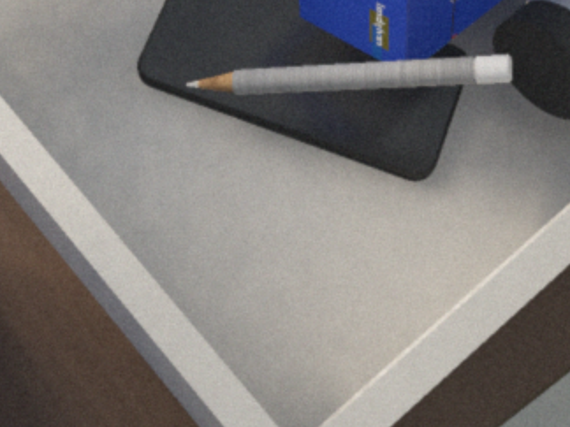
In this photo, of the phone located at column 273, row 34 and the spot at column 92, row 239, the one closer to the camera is the spot at column 92, row 239.
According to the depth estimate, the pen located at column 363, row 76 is 40.7 centimeters from the camera.
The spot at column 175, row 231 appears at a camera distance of 43.9 centimeters.
